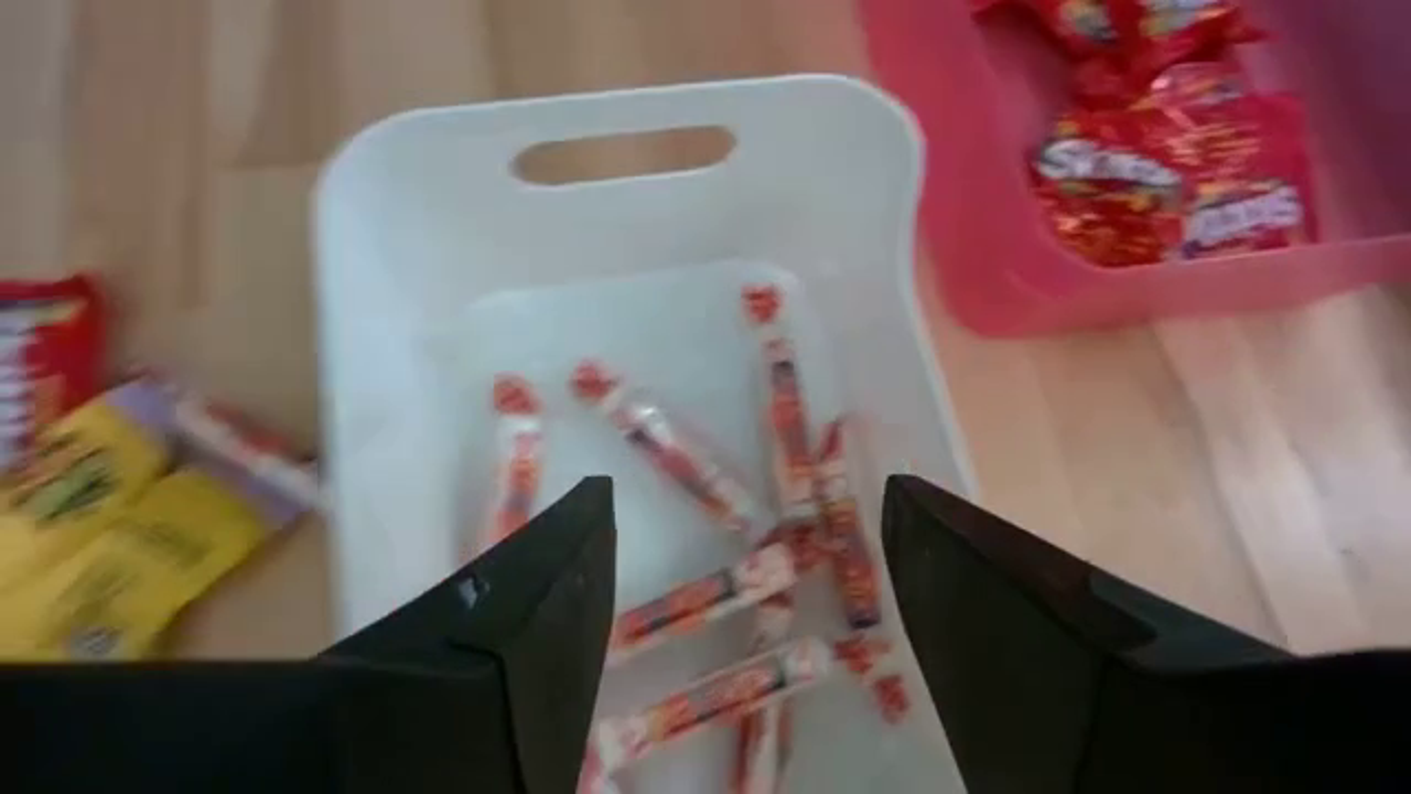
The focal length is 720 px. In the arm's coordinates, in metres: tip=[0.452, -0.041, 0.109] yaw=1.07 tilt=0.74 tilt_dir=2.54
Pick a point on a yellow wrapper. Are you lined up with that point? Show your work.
Yellow wrapper: pixel (91, 614)
Going straight down, the gripper lands at: (710, 583)
Error right in the image ~ -0.150 m
Error up in the image ~ -0.011 m
Image right, in the arm's axes = (cos(yaw), sin(yaw)) = (cos(1.07), sin(1.07)) = (0.480, 0.877)
Image up, in the arm's axes = (-sin(yaw), cos(yaw)) = (-0.877, 0.480)
Move = error right * image right + error up * image up = -0.150 * (0.480, 0.877) + (-0.011) * (-0.877, 0.480) = (-0.062, -0.137) m
Target = tip + move = (0.452, -0.041) + (-0.062, -0.137) = (0.390, -0.178) m
Length of the move = sqrt((-0.062)**2 + (-0.137)**2) = 0.150 m
Lined up (within 0.02 m)? 0.150 >= 0.02, so no
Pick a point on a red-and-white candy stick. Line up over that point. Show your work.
Red-and-white candy stick: pixel (658, 440)
Going straight down, the gripper lands at: (710, 583)
Error right in the image ~ -0.016 m
Error up in the image ~ 0.041 m
Image right, in the arm's axes = (cos(yaw), sin(yaw)) = (cos(1.07), sin(1.07)) = (0.480, 0.877)
Image up, in the arm's axes = (-sin(yaw), cos(yaw)) = (-0.877, 0.480)
Move = error right * image right + error up * image up = -0.016 * (0.480, 0.877) + 0.041 * (-0.877, 0.480) = (-0.044, 0.006) m
Target = tip + move = (0.452, -0.041) + (-0.044, 0.006) = (0.408, -0.035) m
Length of the move = sqrt((-0.044)**2 + 0.006**2) = 0.044 m
Lined up before moving (within 0.02 m)? 0.044 >= 0.02, so no
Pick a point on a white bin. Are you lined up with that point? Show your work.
White bin: pixel (492, 274)
Going straight down, the gripper lands at: (710, 583)
Error right in the image ~ -0.066 m
Error up in the image ~ 0.090 m
Image right, in the arm's axes = (cos(yaw), sin(yaw)) = (cos(1.07), sin(1.07)) = (0.480, 0.877)
Image up, in the arm's axes = (-sin(yaw), cos(yaw)) = (-0.877, 0.480)
Move = error right * image right + error up * image up = -0.066 * (0.480, 0.877) + 0.090 * (-0.877, 0.480) = (-0.111, -0.015) m
Target = tip + move = (0.452, -0.041) + (-0.111, -0.015) = (0.341, -0.056) m
Length of the move = sqrt((-0.111)**2 + (-0.015)**2) = 0.112 m
Lined up (within 0.02 m)? 0.112 >= 0.02, so no
